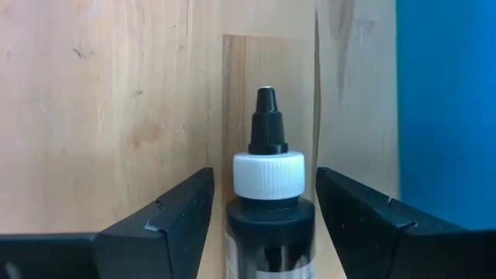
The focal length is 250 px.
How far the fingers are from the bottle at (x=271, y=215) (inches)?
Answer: About 0.9in.
